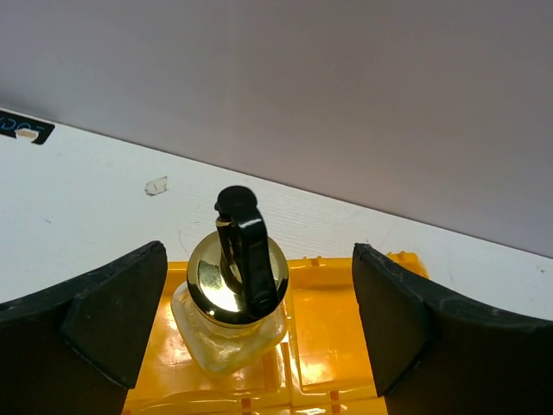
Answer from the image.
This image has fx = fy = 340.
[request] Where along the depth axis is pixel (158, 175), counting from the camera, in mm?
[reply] 422 mm
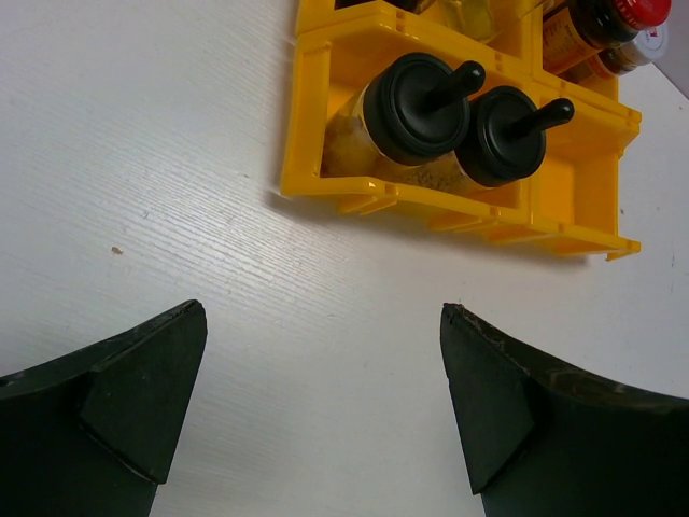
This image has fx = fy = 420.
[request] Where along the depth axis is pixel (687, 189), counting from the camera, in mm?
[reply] 554 mm
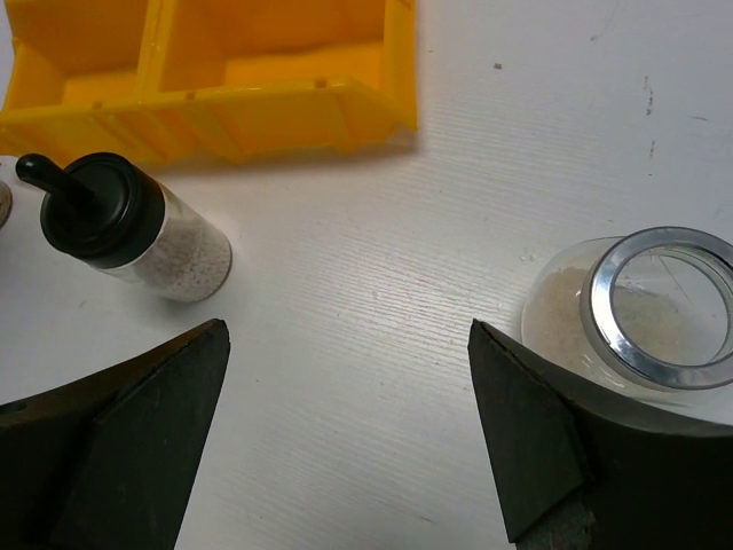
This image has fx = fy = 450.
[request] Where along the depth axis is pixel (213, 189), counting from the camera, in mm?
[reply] 361 mm
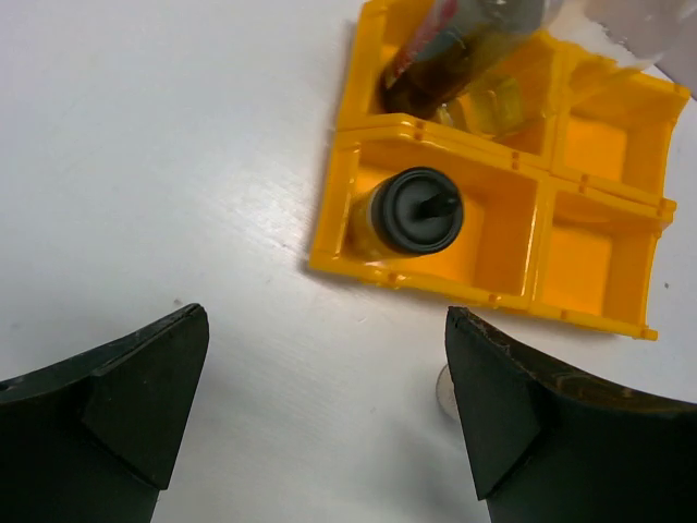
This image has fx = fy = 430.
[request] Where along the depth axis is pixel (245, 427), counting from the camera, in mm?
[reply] 368 mm
